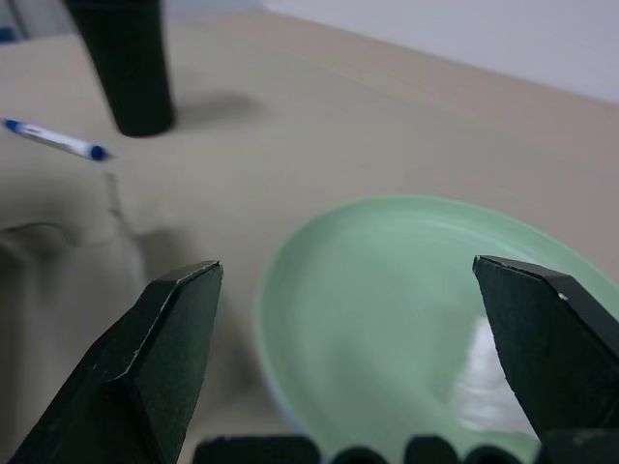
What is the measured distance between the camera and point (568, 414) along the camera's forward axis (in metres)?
0.067

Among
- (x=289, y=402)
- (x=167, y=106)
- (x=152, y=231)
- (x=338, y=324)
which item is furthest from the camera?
(x=167, y=106)

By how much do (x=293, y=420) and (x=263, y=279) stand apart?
0.066 meters

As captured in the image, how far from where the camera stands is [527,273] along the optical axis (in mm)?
81

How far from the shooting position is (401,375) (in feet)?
0.597

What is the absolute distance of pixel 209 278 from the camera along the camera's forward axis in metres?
0.096

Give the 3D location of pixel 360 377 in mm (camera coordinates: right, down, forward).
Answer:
(26, 69, 180)

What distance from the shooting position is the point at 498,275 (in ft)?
0.304

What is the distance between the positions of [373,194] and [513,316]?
0.214m

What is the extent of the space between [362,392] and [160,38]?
30.6 centimetres

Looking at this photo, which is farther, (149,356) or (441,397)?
(441,397)

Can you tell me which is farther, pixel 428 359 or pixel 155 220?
pixel 155 220

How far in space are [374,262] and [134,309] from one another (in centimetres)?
17.7

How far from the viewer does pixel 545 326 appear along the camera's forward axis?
0.074 m

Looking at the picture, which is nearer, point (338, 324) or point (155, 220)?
point (338, 324)

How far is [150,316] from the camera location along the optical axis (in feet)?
0.226

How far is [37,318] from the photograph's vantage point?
7.89 inches

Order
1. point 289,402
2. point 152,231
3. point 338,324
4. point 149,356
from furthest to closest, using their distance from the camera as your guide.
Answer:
1. point 152,231
2. point 338,324
3. point 289,402
4. point 149,356

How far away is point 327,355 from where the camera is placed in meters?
0.184

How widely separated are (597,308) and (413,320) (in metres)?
0.143

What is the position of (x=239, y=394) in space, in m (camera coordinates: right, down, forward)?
(-0.030, 0.073, 0.170)

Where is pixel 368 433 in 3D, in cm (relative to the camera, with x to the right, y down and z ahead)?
(2.6, 8.5, 15.8)

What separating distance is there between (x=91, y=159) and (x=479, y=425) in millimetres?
340
